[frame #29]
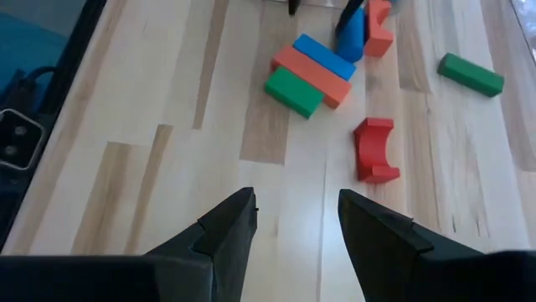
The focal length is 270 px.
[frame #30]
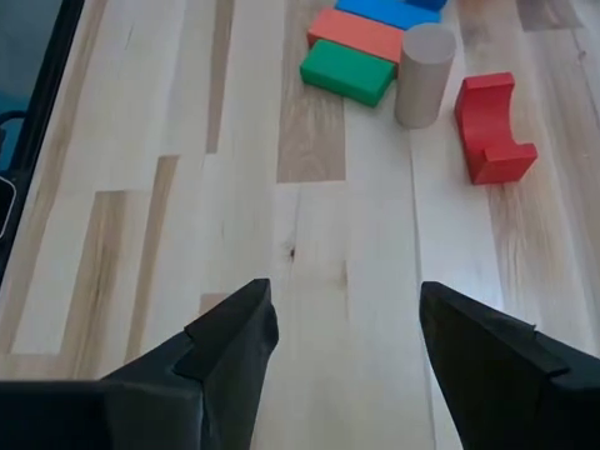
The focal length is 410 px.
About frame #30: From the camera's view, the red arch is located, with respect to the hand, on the right.
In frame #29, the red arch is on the right.
